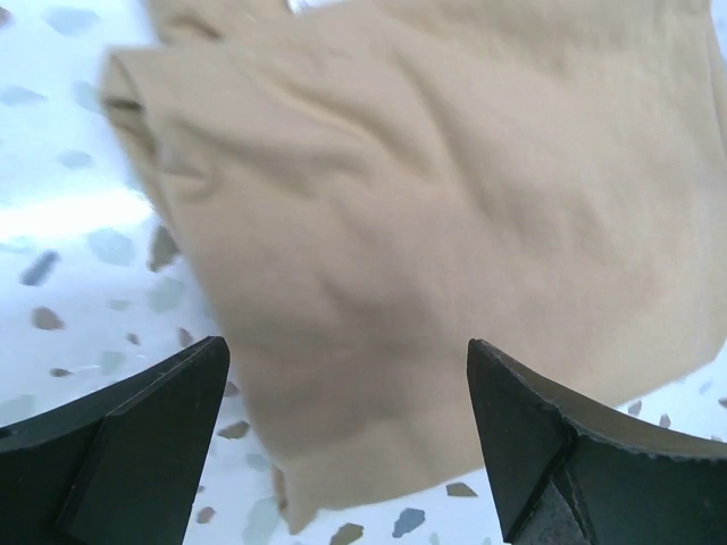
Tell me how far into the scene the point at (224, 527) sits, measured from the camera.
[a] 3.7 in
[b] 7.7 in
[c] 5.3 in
[b]

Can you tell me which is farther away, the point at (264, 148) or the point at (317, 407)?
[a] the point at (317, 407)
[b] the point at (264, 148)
[a]

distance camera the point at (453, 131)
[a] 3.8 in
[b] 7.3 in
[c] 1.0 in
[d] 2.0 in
[b]

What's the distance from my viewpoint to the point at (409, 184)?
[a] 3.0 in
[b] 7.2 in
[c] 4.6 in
[b]

